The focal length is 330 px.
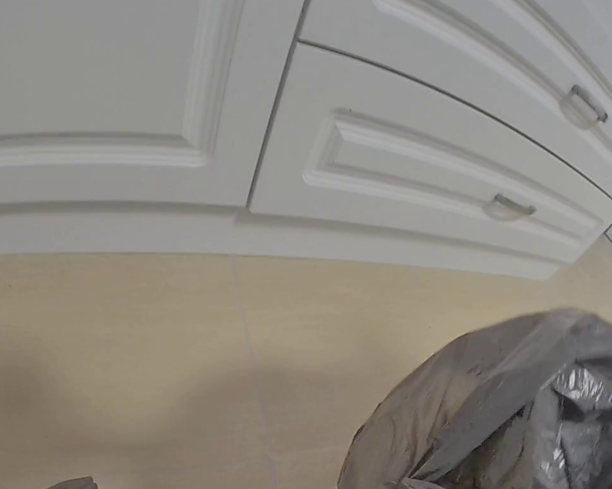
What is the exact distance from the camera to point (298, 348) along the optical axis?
356mm

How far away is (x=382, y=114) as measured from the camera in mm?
338

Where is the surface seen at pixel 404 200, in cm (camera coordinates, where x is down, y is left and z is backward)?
(-5.8, -12.5, -42.8)

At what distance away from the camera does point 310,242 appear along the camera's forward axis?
1.482 ft

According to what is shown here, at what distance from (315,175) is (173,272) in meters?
0.198

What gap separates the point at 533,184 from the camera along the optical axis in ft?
1.562

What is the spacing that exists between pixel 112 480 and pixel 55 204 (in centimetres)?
28.0

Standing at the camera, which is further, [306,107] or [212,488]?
[306,107]

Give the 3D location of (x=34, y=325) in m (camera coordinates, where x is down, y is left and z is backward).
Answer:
(0.070, 0.275, -0.257)

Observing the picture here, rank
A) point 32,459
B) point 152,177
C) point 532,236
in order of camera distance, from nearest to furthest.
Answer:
point 32,459
point 152,177
point 532,236

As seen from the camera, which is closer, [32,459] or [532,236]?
[32,459]

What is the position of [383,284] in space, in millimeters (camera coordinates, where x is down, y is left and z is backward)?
(57, -116, -494)

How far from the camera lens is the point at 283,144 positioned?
331 millimetres

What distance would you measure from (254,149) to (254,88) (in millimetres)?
61

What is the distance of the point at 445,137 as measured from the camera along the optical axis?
14.86 inches

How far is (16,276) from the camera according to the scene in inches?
11.33

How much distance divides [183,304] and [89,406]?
5.96 inches

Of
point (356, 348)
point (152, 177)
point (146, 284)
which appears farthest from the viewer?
point (356, 348)

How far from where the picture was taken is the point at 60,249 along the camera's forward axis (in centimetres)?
32.7

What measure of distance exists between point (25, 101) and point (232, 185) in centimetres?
21.2

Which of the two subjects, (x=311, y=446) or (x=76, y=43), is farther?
(x=311, y=446)

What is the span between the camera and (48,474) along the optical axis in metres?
0.167

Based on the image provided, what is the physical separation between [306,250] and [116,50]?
32.3 cm
